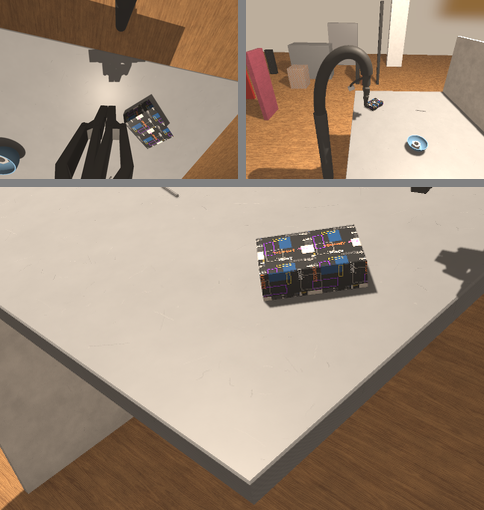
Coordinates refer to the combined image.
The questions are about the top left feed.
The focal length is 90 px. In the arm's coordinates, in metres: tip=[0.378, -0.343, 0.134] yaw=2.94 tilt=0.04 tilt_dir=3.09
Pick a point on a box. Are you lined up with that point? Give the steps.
Box: at (147, 125)
Going straight down, the gripper lands at: (110, 91)
Offset right in the picture ≈ 0.088 m
Offset up in the picture ≈ -0.072 m
Picture right, in the arm's axes = (cos(yaw), sin(yaw)) = (cos(2.94), sin(2.94)) = (-0.980, 0.200)
Picture up, in the arm's axes = (-sin(yaw), cos(yaw)) = (-0.200, -0.980)
Move = offset right * picture right + offset up * picture up = 0.088 * (-0.980, 0.200) + (-0.072) * (-0.200, -0.980) = (-0.072, 0.088) m
Goal = tip + move = (0.378, -0.343) + (-0.072, 0.088) = (0.306, -0.255) m
Length of the move = sqrt((-0.072)^2 + 0.088^2) = 0.114 m
Lined up (within 0.02 m)? 0.114 >= 0.02, so no
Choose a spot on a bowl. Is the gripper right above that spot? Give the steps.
Bowl: at (11, 156)
Going straight down, the gripper lands at: (110, 91)
Offset right in the picture ≈ -0.282 m
Offset up in the picture ≈ -0.188 m
Picture right, in the arm's axes = (cos(yaw), sin(yaw)) = (cos(2.94), sin(2.94)) = (-0.980, 0.200)
Picture up, in the arm's axes = (-sin(yaw), cos(yaw)) = (-0.200, -0.980)
Move = offset right * picture right + offset up * picture up = -0.282 * (-0.980, 0.200) + (-0.188) * (-0.200, -0.980) = (0.314, 0.128) m
Goal = tip + move = (0.378, -0.343) + (0.314, 0.128) = (0.692, -0.215) m
Length of the move = sqrt(0.314^2 + 0.128^2) = 0.339 m
Lined up (within 0.02 m)? 0.339 >= 0.02, so no
